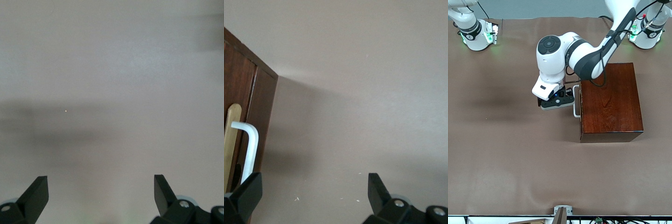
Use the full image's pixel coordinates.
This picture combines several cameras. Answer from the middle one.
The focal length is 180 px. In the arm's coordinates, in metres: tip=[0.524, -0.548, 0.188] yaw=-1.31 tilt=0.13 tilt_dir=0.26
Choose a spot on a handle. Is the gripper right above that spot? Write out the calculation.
Handle: at (250, 144)
Going straight down, the gripper lands at: (321, 149)
Error right in the image ≈ -0.078 m
Error up in the image ≈ 0.030 m
Image right, in the arm's axes = (cos(yaw), sin(yaw)) = (cos(-1.31), sin(-1.31)) = (0.258, -0.966)
Image up, in the arm's axes = (-sin(yaw), cos(yaw)) = (0.966, 0.258)
Move = error right × image right + error up × image up = -0.078 × (0.258, -0.966) + 0.030 × (0.966, 0.258) = (0.009, 0.083) m
Target = tip + move = (0.524, -0.548) + (0.009, 0.083) = (0.533, -0.465) m
Length of the move = √(0.009² + 0.083²) = 0.083 m
Lined up (within 0.02 m)? 0.083 ≥ 0.02, so no
